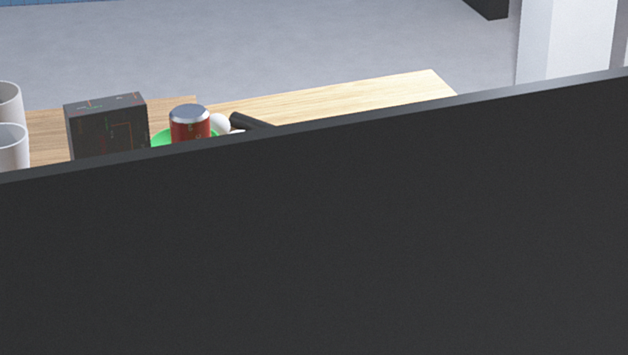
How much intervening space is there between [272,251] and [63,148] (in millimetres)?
669

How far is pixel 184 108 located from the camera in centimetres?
145.2

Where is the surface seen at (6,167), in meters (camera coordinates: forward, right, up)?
(1.423, -0.396, 0.013)

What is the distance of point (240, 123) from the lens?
5.470 feet

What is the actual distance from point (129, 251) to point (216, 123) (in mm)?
630

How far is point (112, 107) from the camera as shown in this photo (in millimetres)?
1329

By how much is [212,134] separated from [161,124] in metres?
0.13

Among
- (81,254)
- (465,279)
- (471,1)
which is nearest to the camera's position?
(81,254)

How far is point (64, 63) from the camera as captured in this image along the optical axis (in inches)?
146.20

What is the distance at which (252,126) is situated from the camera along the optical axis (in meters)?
1.66

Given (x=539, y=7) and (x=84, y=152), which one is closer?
(x=84, y=152)

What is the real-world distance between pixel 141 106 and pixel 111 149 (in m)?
0.06

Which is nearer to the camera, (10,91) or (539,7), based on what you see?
(10,91)

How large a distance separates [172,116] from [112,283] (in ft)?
1.45

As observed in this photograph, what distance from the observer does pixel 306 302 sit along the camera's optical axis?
111.7 cm

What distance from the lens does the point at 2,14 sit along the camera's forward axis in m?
4.11

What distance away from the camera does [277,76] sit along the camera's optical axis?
3.60 m

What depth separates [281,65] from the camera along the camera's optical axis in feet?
12.07

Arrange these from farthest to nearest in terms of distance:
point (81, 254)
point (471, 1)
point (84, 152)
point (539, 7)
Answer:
point (471, 1)
point (539, 7)
point (84, 152)
point (81, 254)

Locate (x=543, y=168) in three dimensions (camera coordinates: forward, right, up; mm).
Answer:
(1135, 235, 10)

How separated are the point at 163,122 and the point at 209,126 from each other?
27.7 cm

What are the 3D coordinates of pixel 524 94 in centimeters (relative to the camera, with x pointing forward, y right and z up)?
(108.2, 20.6, 8.2)
